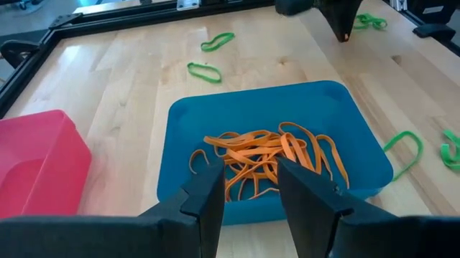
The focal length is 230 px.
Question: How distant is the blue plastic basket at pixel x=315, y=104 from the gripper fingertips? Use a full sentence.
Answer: The separation between the fingertips and the blue plastic basket at pixel x=315, y=104 measures 18.0 centimetres.

